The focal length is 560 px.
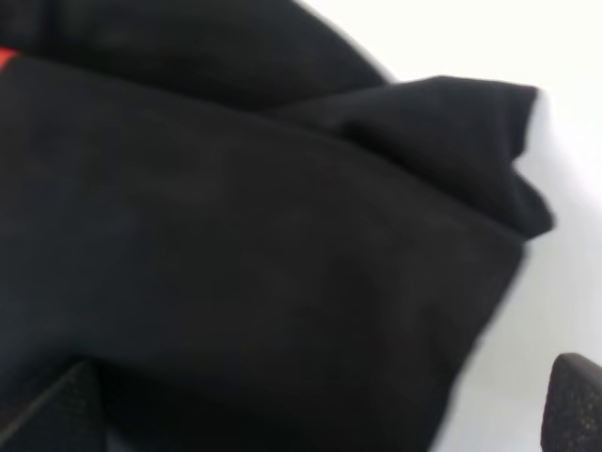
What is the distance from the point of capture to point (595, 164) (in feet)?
0.489

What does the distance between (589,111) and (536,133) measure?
1.4 cm

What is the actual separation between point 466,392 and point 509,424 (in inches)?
0.67

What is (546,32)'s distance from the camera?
142 millimetres

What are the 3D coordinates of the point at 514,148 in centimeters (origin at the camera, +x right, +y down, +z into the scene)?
(5.7, -2.2, 15.0)

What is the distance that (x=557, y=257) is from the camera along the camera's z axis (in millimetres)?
158

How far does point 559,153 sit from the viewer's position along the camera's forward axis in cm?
14.9

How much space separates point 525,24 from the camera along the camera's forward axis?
5.58 inches

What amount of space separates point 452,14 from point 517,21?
16mm

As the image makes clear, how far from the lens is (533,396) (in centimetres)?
17.1

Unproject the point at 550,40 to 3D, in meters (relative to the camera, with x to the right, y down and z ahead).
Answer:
(0.063, -0.047, 0.142)

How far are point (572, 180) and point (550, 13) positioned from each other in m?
0.042

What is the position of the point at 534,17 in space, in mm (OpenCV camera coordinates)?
(58, -52, 141)

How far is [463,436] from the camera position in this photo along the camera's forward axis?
0.579 ft

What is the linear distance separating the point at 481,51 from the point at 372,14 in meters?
0.029

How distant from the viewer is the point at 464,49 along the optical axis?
14.4cm

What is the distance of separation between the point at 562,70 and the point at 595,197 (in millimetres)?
35

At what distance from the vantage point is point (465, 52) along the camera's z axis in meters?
0.145
